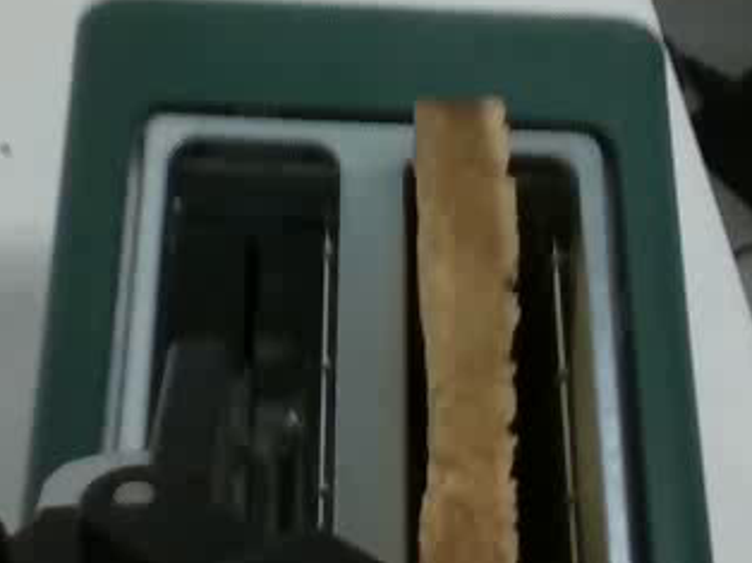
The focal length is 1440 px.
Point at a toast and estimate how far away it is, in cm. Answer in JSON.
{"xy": [461, 338], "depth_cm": 21.9}
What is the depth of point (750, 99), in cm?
120.1
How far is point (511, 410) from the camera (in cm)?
21.9
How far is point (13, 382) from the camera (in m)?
0.451
